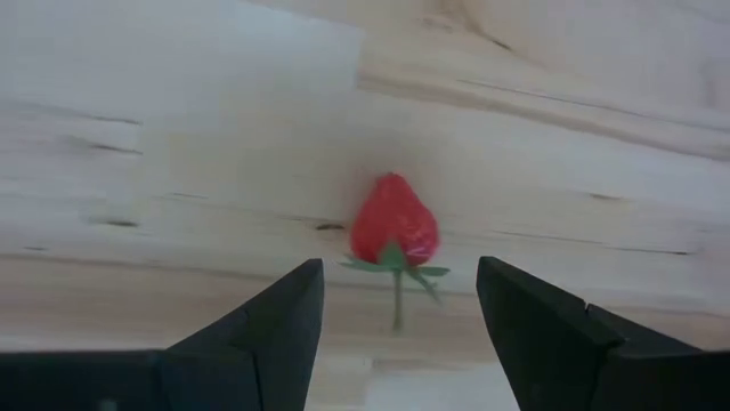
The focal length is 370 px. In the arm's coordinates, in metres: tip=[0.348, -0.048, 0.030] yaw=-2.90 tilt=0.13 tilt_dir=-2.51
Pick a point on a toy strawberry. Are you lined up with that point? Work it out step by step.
Toy strawberry: at (392, 223)
Spot straight below the gripper: (395, 254)
Gap right in the picture ≈ 0.000 m
Gap up in the picture ≈ 0.009 m
Picture right, in the arm's axes = (cos(yaw), sin(yaw)) = (cos(-2.90), sin(-2.90)) = (-0.971, -0.239)
Picture up, in the arm's axes = (-sin(yaw), cos(yaw)) = (0.239, -0.971)
Move = gap right × picture right + gap up × picture up = 0.000 × (-0.971, -0.239) + 0.009 × (0.239, -0.971) = (0.002, -0.009) m
Target = tip + move = (0.348, -0.048) + (0.002, -0.009) = (0.350, -0.057) m
Length of the move = √(0.002² + (-0.009)²) = 0.009 m
Lined up (within 0.02 m)? 0.009 < 0.02, so yes
